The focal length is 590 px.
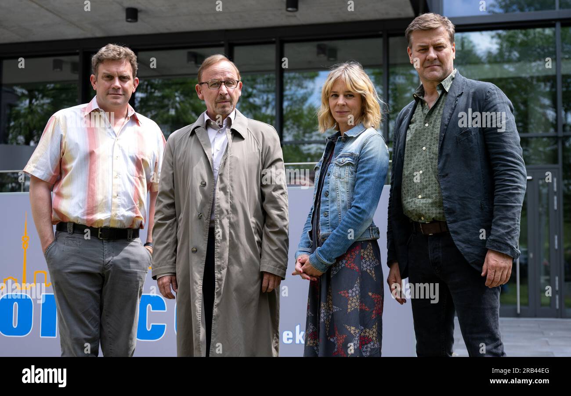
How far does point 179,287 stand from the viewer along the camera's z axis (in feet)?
9.38

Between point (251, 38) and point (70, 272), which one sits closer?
point (70, 272)

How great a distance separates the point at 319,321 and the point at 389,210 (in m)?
0.64

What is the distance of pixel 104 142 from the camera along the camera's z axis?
10.4ft

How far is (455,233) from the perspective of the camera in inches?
101

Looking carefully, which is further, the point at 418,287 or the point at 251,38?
the point at 251,38

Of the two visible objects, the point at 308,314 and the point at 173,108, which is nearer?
the point at 308,314

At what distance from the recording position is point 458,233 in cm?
255

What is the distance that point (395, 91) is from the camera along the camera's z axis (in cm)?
859

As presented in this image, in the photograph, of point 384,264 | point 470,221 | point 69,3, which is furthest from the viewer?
point 69,3

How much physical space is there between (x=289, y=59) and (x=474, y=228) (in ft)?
22.5

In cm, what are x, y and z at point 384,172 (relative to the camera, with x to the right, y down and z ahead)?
(47, -12, 278)

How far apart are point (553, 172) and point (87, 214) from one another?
26.0 feet

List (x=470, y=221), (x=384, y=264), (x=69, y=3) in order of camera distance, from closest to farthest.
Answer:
1. (x=470, y=221)
2. (x=384, y=264)
3. (x=69, y=3)

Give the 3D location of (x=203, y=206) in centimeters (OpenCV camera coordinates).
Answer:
(-40, 4, 285)

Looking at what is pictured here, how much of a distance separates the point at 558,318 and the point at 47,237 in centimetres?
815

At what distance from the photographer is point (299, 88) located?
29.4ft

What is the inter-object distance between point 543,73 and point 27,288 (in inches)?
314

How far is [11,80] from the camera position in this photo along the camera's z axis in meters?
9.81

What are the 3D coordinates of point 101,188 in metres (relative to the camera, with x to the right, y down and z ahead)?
(-0.97, -0.05, 3.09)

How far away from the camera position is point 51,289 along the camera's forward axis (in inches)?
185

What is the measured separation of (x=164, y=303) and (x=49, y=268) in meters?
1.61

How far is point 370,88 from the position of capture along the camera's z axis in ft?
9.44
